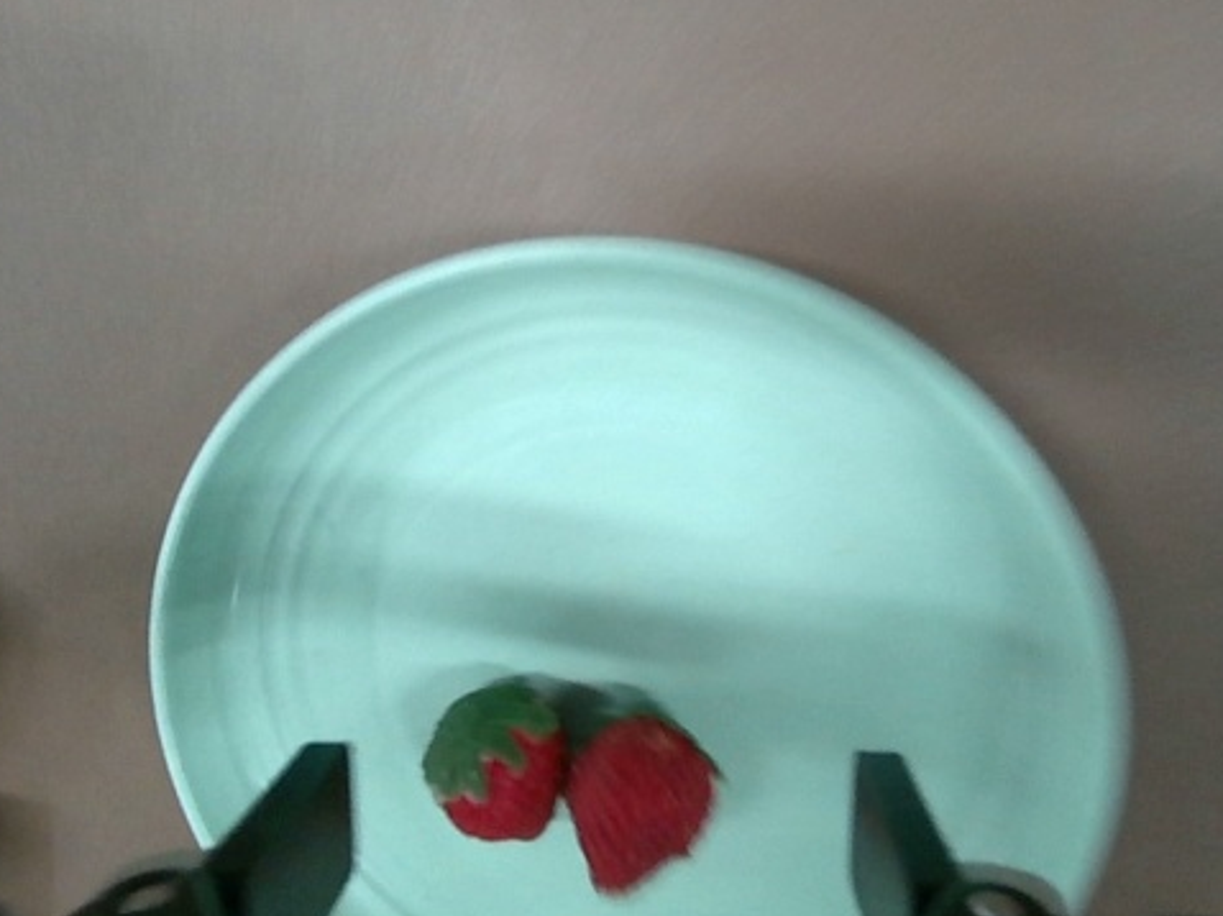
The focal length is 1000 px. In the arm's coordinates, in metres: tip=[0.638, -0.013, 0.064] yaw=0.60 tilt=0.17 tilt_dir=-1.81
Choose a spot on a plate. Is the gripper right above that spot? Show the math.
Plate: pixel (607, 356)
Going straight down, the gripper lands at: (652, 670)
Error right in the picture ≈ -0.007 m
Error up in the picture ≈ 0.071 m
Picture right, in the arm's axes = (cos(yaw), sin(yaw)) = (cos(0.60), sin(0.60)) = (0.825, 0.565)
Picture up, in the arm's axes = (-sin(yaw), cos(yaw)) = (-0.565, 0.825)
Move = error right · picture right + error up · picture up = -0.007 · (0.825, 0.565) + 0.071 · (-0.565, 0.825) = (-0.046, 0.055) m
New position = tip + move = (0.638, -0.013) + (-0.046, 0.055) = (0.592, 0.042) m
Length of the move = √((-0.046)² + 0.055²) = 0.072 m
Lined up (within 0.02 m)? 0.072 ≥ 0.02, so no
